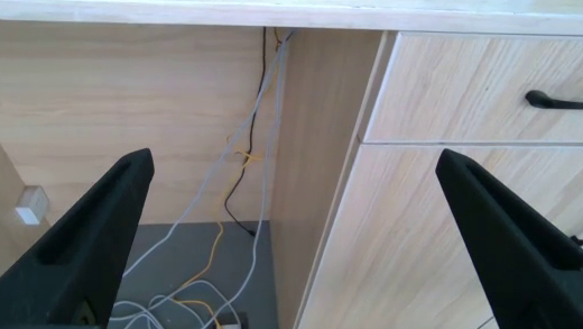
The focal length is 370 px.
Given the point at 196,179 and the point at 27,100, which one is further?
the point at 196,179

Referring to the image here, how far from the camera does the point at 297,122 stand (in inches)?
29.04

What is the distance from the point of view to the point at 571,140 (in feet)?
1.626

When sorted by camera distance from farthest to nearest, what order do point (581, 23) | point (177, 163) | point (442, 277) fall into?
1. point (177, 163)
2. point (442, 277)
3. point (581, 23)

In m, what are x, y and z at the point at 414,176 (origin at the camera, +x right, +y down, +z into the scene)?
(0.155, 0.018, 0.483)

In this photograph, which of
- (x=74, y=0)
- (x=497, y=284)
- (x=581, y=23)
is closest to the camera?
(x=497, y=284)

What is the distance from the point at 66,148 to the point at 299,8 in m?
0.901

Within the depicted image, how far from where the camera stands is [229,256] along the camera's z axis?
1158 millimetres

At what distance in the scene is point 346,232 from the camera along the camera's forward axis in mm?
547

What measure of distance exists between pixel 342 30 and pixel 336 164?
167 millimetres

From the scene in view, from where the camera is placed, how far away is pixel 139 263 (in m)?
1.117

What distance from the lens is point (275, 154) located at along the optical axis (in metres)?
1.051

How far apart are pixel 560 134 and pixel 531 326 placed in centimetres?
48.9

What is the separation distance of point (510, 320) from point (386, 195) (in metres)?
0.411

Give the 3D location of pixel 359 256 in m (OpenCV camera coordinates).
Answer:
(0.107, 0.149, 0.596)

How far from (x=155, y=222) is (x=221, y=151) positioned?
0.406 m

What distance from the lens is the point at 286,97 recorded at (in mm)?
842

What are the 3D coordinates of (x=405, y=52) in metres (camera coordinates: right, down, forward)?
(0.106, -0.104, 0.359)

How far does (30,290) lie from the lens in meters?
0.069

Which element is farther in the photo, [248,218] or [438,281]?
[248,218]

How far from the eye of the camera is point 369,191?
1.610ft

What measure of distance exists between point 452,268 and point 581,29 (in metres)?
0.426

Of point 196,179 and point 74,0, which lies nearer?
point 74,0
